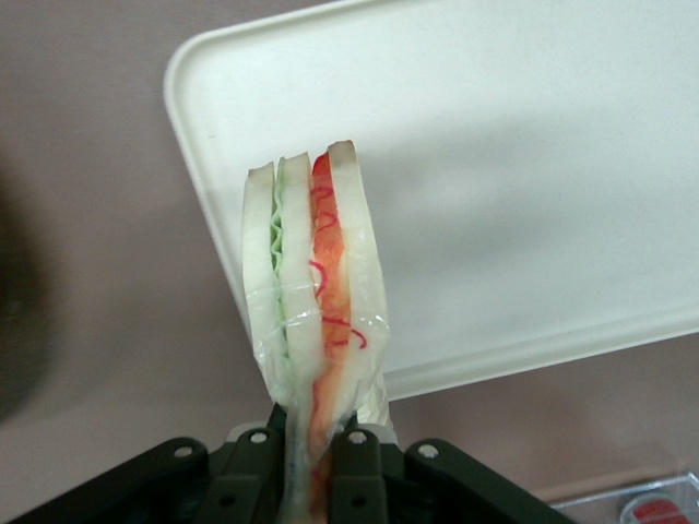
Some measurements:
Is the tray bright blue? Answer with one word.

No

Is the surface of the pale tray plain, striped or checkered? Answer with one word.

Plain

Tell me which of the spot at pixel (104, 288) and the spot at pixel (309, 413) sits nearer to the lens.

When the spot at pixel (104, 288) and the spot at pixel (309, 413) are compared by distance to the camera, the closer is the spot at pixel (309, 413).

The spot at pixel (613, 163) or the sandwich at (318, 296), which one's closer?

The sandwich at (318, 296) and the spot at pixel (613, 163) differ in depth, and the closer of them is the sandwich at (318, 296).

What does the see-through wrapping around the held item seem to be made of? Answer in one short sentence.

It seems to be made of clear plastic.

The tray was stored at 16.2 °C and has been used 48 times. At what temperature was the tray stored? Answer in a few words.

16.2 °C

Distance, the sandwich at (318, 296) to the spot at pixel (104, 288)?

Between the sandwich at (318, 296) and the spot at pixel (104, 288), the distance is 0.216m.

